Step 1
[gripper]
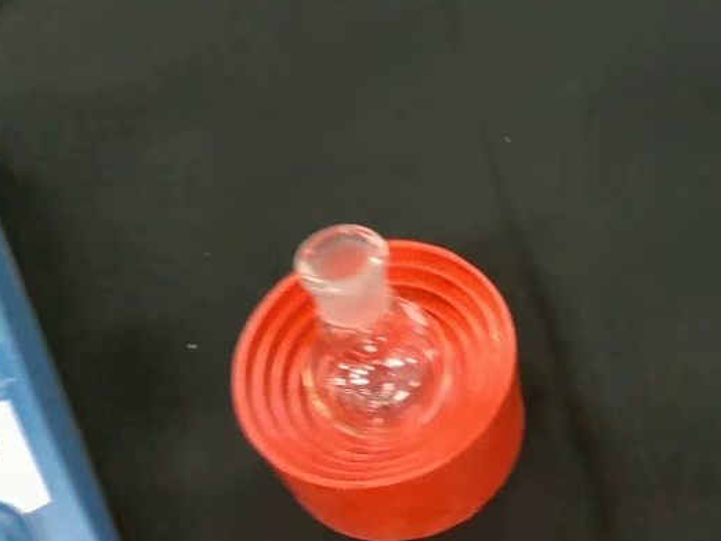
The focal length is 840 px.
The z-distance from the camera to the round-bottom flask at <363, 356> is 26.5 cm.
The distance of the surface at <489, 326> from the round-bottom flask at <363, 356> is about 4.5 cm.
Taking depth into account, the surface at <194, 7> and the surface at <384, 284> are 29.1 cm apart.
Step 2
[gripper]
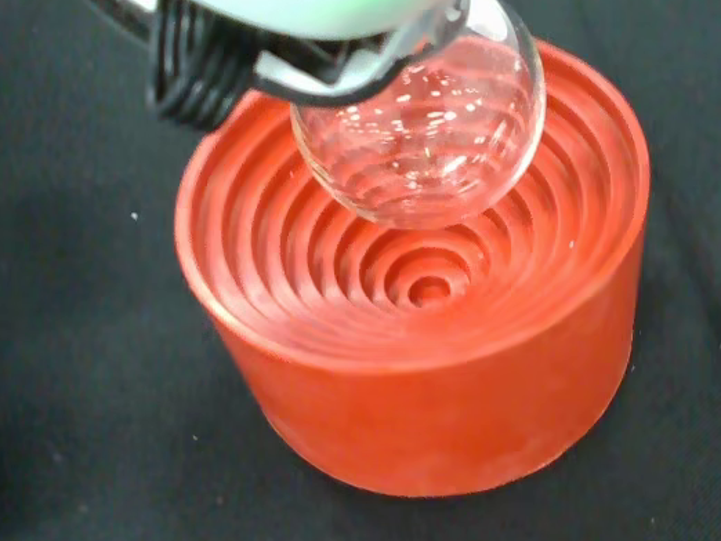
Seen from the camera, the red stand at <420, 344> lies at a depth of 15.3 cm.
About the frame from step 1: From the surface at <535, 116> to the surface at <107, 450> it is 23.4 cm.
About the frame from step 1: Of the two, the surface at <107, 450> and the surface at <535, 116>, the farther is the surface at <535, 116>.
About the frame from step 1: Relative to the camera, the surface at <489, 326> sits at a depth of 27.8 cm.
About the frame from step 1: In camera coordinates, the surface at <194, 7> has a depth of 47.4 cm.
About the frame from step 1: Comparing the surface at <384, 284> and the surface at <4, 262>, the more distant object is the surface at <4, 262>.
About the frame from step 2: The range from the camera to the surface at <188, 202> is 17.0 cm.
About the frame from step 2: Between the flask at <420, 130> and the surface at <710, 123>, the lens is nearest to the flask at <420, 130>.
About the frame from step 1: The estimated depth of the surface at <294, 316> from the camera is 29.4 cm.
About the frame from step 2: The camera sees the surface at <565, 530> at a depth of 17.1 cm.
